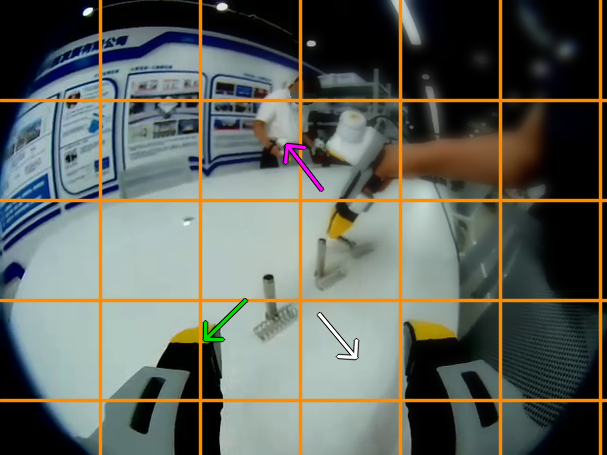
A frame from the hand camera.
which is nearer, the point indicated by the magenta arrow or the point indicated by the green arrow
the point indicated by the green arrow

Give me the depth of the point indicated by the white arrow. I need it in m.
0.17 m

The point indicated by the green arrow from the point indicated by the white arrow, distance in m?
0.15 m

